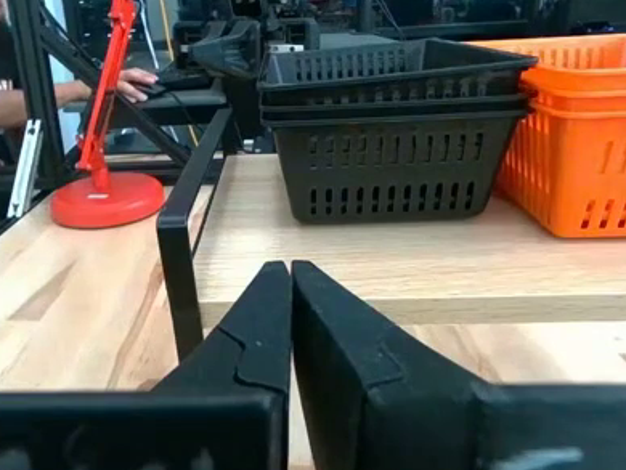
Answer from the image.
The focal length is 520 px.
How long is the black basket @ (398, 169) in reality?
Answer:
0.095 metres
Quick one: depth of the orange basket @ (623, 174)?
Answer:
0.205 metres
